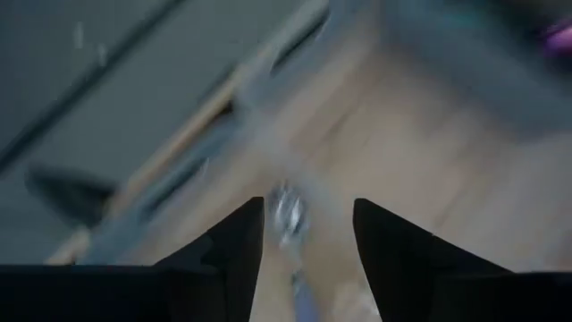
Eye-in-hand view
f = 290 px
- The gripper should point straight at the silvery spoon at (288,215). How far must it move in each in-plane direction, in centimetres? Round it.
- left by 1 cm / down by 6 cm
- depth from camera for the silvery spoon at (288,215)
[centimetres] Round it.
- 23 cm
